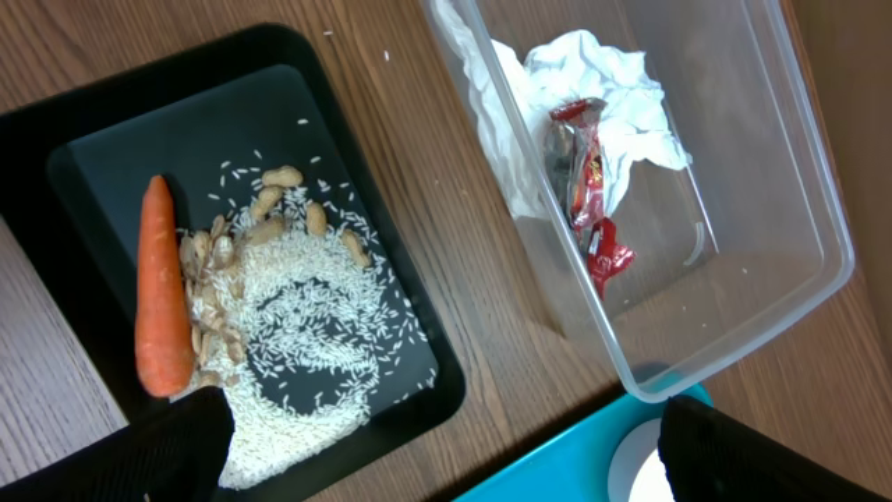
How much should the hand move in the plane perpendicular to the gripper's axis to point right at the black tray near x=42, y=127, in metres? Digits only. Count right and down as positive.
-0.231, -0.024
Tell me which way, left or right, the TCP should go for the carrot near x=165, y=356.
left
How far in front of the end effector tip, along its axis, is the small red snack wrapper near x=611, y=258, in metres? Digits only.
0.213
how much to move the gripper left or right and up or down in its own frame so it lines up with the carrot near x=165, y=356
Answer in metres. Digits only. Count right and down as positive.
-0.169, 0.102
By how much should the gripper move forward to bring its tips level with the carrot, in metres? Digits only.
0.143
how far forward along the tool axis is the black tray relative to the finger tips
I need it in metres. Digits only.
0.189
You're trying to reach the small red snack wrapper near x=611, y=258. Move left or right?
right
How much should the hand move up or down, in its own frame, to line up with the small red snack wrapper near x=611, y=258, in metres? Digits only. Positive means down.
0.071
